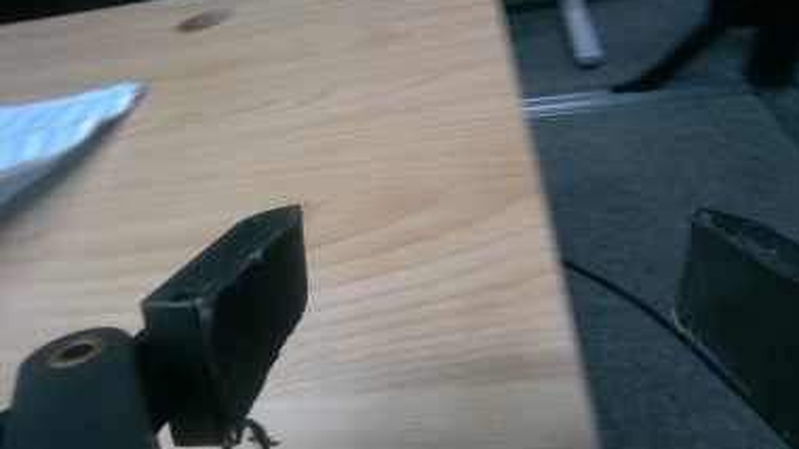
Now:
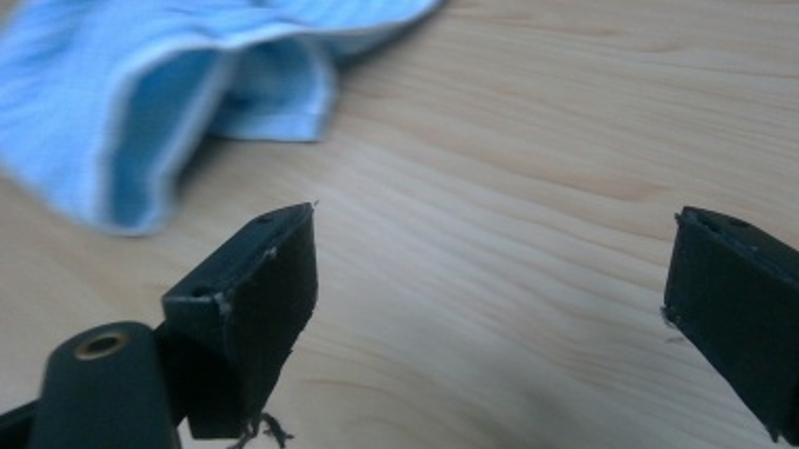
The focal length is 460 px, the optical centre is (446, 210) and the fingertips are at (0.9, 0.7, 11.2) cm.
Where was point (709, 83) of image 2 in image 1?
[354, 111]
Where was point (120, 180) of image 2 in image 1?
out of view
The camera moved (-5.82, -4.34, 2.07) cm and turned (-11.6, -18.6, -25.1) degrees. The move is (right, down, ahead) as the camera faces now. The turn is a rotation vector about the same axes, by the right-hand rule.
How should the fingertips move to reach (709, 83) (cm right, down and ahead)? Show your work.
Same point in image 1: (354, 111)
Lens distortion: small
Corrected for the turn = (354, 111) rotated by (11.6, 18.6, 25.1) degrees = (576, 10)
Parallax in x = 576 - 709 = -133 px
Pixels from centre = 576 - 446 = 130 px
Depth = (focal length * move right - pixels from centre * move ahead) / parallax = (460 * (-5.82) - 130 * 2.07) / (-133) = (-2677.2 - 269.1) / (-133) = -2946.3 / (-133) = 22.2 cm
Right of the camera = (x - centre x) * depth / focal length = (709 - 446) * 22.2 / 460 = 12.7 cm
Down from the camera = (y - centre y) * depth / focal length = (83 - 210) * 22.2 / 460 = -6.1 cm
Offset = (right, down, depth) - fingertips = (12.7, -6.1, 22.2) - (0.9, 0.7, 11.2) = (11.8, -6.8, 11.0) cm
Between the fingers? no
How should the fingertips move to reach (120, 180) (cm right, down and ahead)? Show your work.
Same point in image 1: out of view, so can't triangulate
Depth by eye ≈ 18.7 cm
Right of the camera = (x - centre x) * depth / focal length = (120 - 446) * 18.7 / 460 = -13.3 cm
Down from the camera = (y - centre y) * depth / focal length = (180 - 210) * 18.7 / 460 = -1.2 cm
Offset = (right, down, depth) - fingertips = (-13.3, -1.2, 18.7) - (0.9, 0.7, 11.2) = (-14.2, -1.9, 7.5) cm
Between the fingers? no
